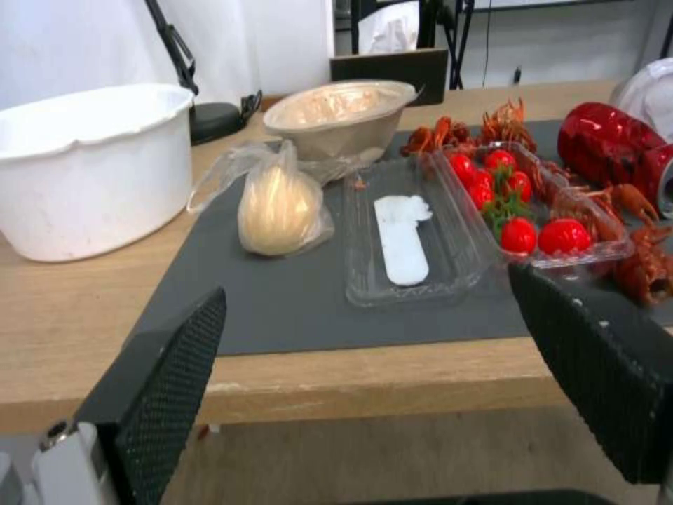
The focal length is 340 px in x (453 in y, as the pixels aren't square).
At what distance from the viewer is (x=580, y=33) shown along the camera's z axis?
99.37 inches

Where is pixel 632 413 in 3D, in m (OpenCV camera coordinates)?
(0.060, 0.024, 0.069)

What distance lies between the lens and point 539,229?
295 millimetres

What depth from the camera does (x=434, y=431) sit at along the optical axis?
105.4 cm

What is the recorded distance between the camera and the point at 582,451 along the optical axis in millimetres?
985

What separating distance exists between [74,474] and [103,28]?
0.889m

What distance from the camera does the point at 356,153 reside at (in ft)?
1.350

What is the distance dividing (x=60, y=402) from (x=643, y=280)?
39.4 centimetres

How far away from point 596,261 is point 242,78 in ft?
2.373

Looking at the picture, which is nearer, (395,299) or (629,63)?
(395,299)

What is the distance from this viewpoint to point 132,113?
0.468m

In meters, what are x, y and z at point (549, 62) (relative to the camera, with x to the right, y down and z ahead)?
(1.648, -1.141, 2.606)

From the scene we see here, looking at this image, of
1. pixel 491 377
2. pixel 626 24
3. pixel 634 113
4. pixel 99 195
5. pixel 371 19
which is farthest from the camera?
pixel 626 24

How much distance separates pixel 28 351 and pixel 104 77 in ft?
2.213

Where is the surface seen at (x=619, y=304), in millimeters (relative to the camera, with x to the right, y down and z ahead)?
(69, 8, 82)

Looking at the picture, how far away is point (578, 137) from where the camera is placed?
38.4cm

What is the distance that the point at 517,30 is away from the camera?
8.218 ft

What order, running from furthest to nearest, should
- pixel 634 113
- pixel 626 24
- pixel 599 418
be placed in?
pixel 626 24, pixel 634 113, pixel 599 418

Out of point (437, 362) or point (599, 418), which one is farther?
point (437, 362)

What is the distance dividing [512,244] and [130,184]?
13.89 inches

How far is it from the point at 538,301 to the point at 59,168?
0.364m

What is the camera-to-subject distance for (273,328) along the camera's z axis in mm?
253
